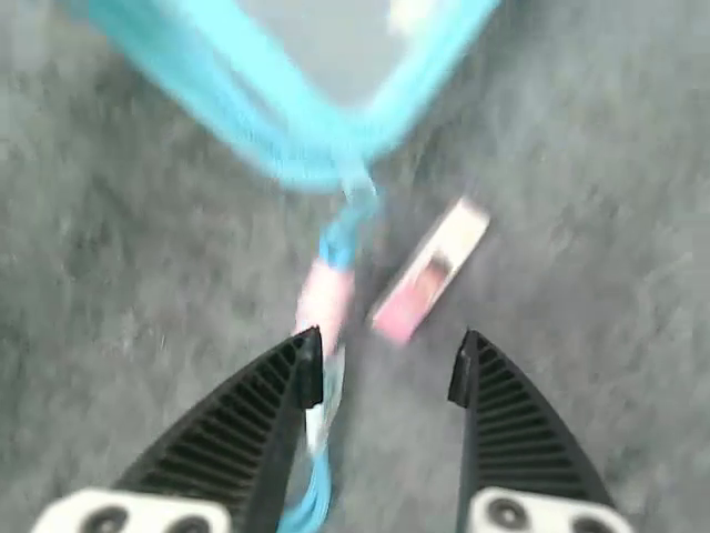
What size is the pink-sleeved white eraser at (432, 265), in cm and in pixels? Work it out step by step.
Actual span ≈ 6.2 cm
Edge pixels: (383, 334), (475, 206)
Span in pixels = √((475 − 383)² + (334 − 206)²) = 158 px
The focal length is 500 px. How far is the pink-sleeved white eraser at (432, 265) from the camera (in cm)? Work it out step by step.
Distance from the camera = focal length × actual span / span in pixels = 500 × 6.2 / 158 = 19.6 cm
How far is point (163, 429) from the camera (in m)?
0.205
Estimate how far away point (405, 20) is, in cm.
20.2
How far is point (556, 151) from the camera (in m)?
0.212
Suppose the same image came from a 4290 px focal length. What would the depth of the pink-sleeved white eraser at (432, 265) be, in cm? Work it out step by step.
Distance from the camera = focal length × actual span / span in pixels = 4290 × 6.2 / 158 = 168.3 cm
